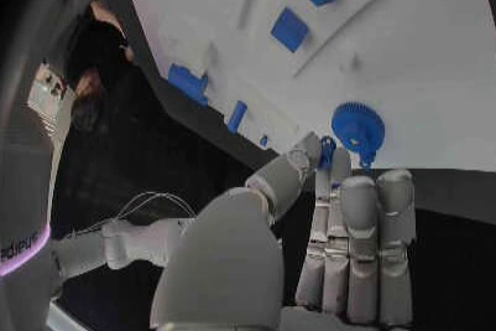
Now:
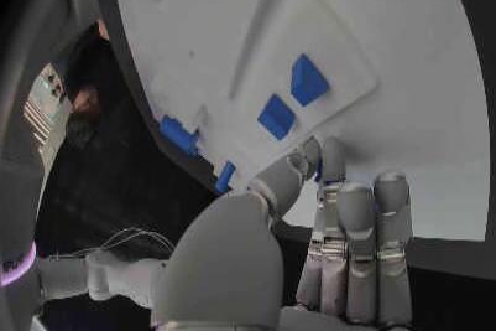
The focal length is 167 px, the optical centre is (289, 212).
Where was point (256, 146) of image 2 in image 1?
[268, 76]
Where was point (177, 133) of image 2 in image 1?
[185, 81]
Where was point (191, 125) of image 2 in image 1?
[199, 69]
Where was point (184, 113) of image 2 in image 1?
[193, 56]
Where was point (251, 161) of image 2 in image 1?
[263, 96]
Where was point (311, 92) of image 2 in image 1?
out of view
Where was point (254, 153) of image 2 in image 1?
[266, 85]
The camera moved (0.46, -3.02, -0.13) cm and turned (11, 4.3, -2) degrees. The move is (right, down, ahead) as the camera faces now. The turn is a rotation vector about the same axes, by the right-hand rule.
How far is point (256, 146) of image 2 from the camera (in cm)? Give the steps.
In image 1: (268, 76)
Lens distortion: too large to triangulate
Estimated depth: about 18.5 cm
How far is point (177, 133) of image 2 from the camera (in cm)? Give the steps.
In image 1: (185, 81)
Lens distortion: too large to triangulate
Estimated depth: about 20.5 cm
